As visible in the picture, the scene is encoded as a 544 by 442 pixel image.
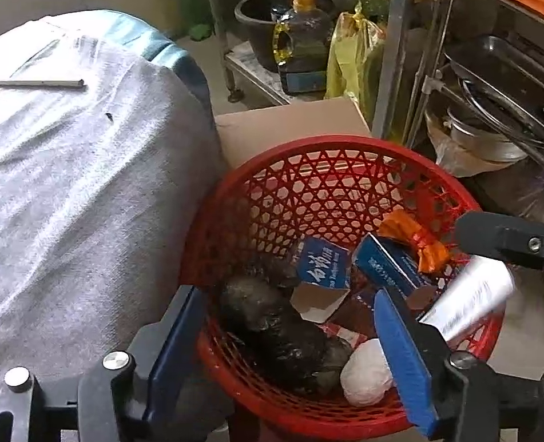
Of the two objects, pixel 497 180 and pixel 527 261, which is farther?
pixel 497 180

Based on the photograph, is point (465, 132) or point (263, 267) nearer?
point (263, 267)

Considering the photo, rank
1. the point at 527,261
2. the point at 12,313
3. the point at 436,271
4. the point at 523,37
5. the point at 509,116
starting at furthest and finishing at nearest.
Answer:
the point at 523,37 → the point at 509,116 → the point at 436,271 → the point at 12,313 → the point at 527,261

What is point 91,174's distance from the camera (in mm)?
223

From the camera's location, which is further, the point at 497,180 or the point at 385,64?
the point at 497,180

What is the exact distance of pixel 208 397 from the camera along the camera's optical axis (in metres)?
0.206

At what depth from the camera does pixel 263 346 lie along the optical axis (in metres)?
0.252

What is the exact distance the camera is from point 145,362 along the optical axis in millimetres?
77

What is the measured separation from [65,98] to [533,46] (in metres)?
0.892

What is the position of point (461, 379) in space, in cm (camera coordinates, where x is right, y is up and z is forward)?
(4.3, -3.7, 6.6)

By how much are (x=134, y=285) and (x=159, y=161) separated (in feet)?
0.273

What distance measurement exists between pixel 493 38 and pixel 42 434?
2.521ft

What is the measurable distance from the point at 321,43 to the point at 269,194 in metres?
0.568

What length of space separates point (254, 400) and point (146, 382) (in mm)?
139

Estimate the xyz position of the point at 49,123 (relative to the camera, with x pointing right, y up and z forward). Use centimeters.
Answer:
(-20.7, 8.7, 26.9)

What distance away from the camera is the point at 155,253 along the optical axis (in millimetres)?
194

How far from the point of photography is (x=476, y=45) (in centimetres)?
51.3

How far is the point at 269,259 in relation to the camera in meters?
0.306

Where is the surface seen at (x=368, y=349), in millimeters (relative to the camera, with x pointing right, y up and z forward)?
(70, -95, 240)

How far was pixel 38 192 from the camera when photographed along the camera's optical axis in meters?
0.227

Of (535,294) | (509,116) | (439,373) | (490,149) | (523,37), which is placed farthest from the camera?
(535,294)

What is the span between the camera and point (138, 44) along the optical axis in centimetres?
32.5

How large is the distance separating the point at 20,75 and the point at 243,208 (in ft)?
1.158
